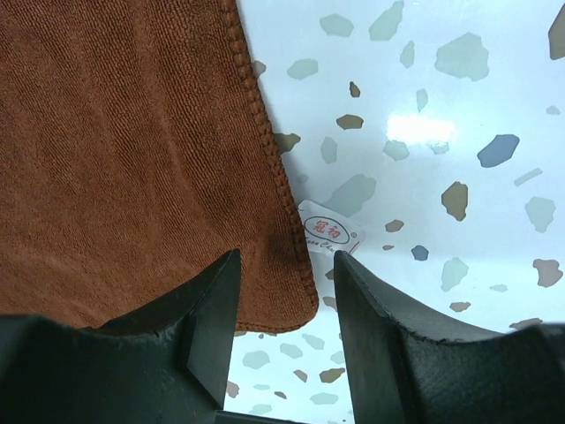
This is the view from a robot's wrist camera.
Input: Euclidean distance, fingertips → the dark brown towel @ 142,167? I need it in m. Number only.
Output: 0.078
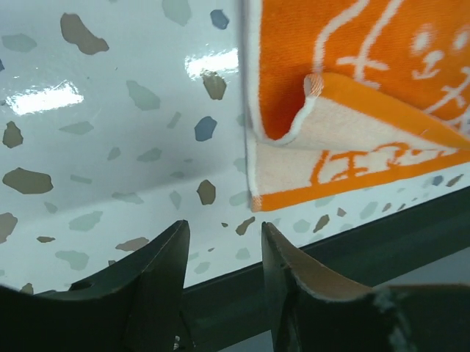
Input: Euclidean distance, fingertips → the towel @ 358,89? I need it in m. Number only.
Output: 0.107
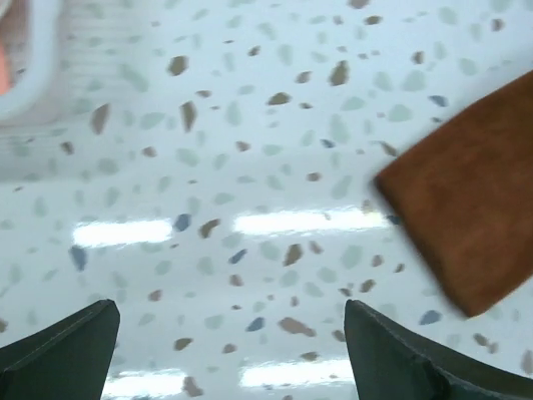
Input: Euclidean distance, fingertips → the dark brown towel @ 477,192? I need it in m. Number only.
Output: 0.269
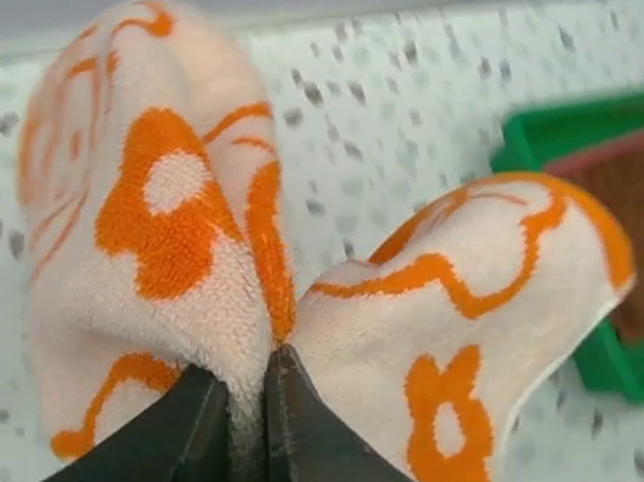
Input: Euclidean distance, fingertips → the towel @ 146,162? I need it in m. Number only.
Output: 0.046
